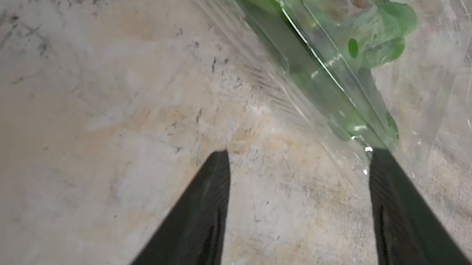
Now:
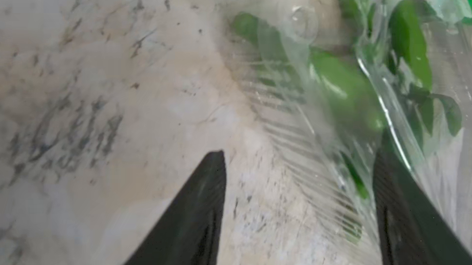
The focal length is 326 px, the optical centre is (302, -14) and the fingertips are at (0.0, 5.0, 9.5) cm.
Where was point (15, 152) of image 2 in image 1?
out of view
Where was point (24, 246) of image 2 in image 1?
[47, 44]
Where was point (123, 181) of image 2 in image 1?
[118, 20]
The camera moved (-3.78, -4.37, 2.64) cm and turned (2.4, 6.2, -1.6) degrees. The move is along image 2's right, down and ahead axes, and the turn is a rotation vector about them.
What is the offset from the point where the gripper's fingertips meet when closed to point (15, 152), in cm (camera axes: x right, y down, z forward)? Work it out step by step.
Match in image 1: out of view, so can't triangulate
Depth by eye ≈ 9.0 cm
Right of the camera ≈ -8.0 cm
Down from the camera ≈ 4.3 cm
Offset = (right, down, depth) - fingertips = (-8.0, 4.3, 9.0) - (0.0, 5.0, 9.5) = (-8.0, -0.7, -0.5) cm
Between the fingers? no
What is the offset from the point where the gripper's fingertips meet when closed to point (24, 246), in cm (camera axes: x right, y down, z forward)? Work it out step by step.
Match in image 1: (47, 44)
Lens distortion: small
With the camera's turn undone = (47, 44) rotated by (-2.4, -6.2, 1.6) degrees = (-20, 56)
Parallax in y = 56 - 246 = -190 px
Pixels from centre = 56 - (-14) = 70 px
Depth = (focal length * move down - pixels from centre * move ahead) / parallax = (326 * (-4.37) - 70 * 2.64) / (-190) = (-1424.62 - 184.8) / (-190) = -1609.42 / (-190) = 8.5 cm
Right of the camera ≈ -7.3 cm
Down from the camera ≈ 6.4 cm
Offset = (right, down, depth) - fingertips = (-7.3, 6.4, 8.5) - (0.0, 5.0, 9.5) = (-7.3, 1.4, -1.0) cm
Between the fingers? no
